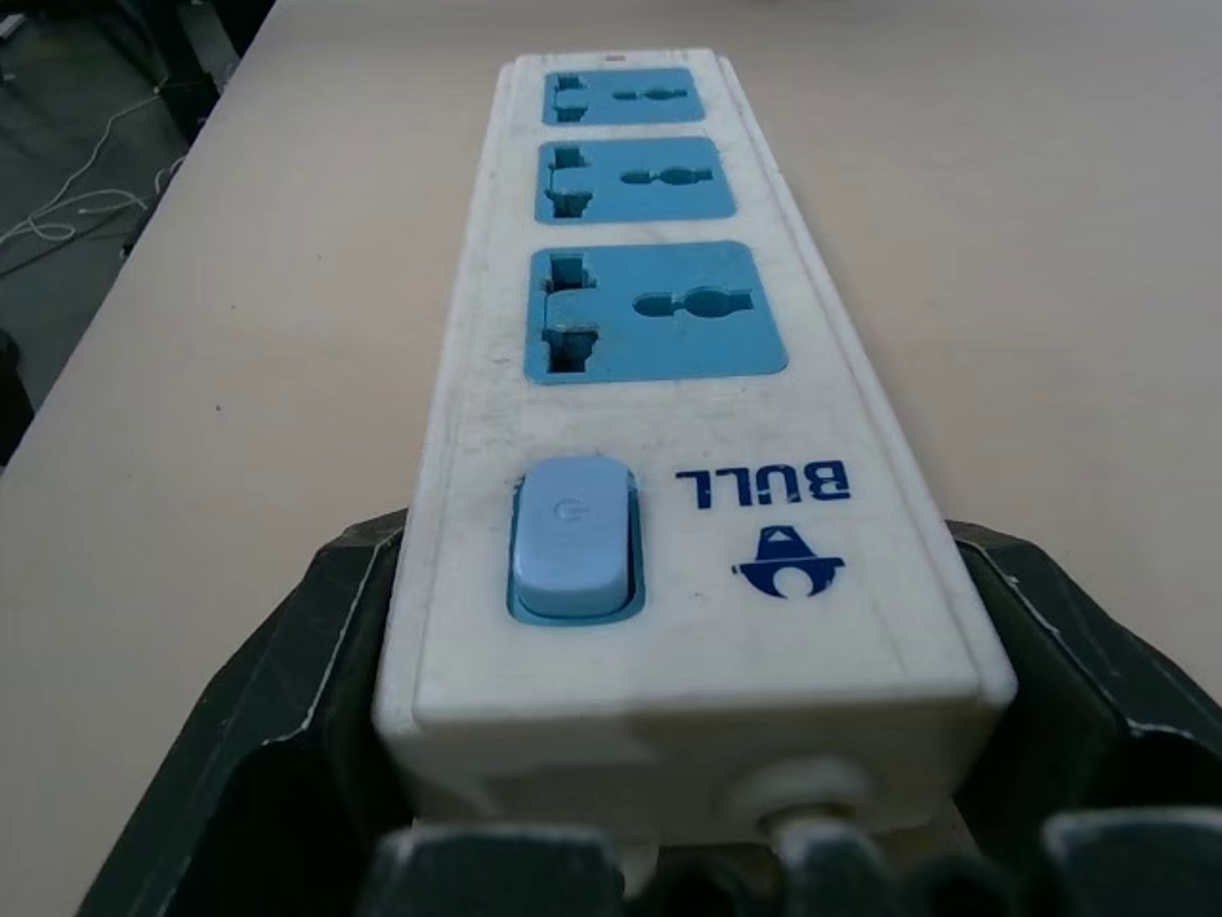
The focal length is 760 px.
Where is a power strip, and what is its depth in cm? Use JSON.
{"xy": [690, 619], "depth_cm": 6.6}
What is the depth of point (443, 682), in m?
0.06
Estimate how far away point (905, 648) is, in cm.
6.3
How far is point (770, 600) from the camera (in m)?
0.07
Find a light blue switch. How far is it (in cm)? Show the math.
Position in the image: (575, 530)
Edges: (514, 537), (631, 537)
Span in the image = 631 - 514 = 117 px
True span: about 1.1 cm
Distance = focal length * true span / span in the image = 760 * 1.1 / 117 = 7.1 cm
